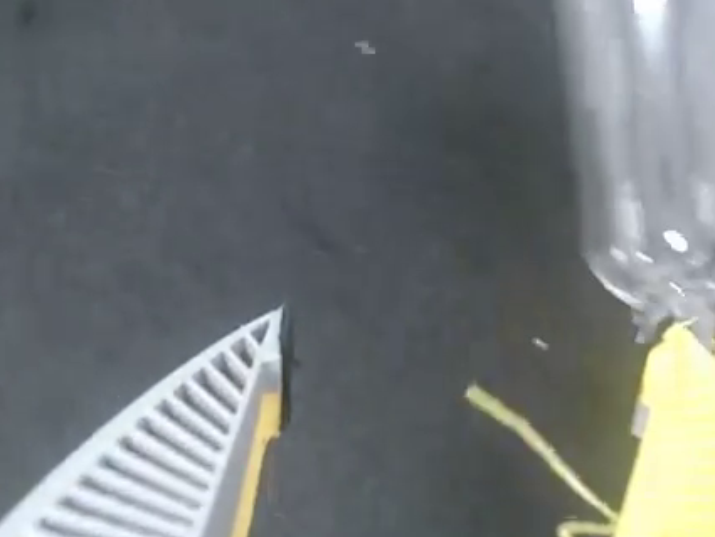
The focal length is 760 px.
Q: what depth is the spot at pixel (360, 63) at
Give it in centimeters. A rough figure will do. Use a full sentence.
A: Along the camera's viewing axis, the spot at pixel (360, 63) is 20 cm out.
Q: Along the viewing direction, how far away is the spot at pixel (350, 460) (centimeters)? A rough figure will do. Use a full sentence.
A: In camera coordinates, the spot at pixel (350, 460) has a depth of 21 cm.
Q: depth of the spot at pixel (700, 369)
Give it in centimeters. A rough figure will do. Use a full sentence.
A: In this image, the depth of the spot at pixel (700, 369) is roughly 11 cm.
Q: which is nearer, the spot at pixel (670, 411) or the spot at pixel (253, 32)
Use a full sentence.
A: Of the spot at pixel (670, 411) and the spot at pixel (253, 32), the camera is closer to the spot at pixel (670, 411).
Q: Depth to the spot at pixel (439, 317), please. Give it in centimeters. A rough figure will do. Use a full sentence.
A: From the look of it, the spot at pixel (439, 317) is 20 cm from the camera.
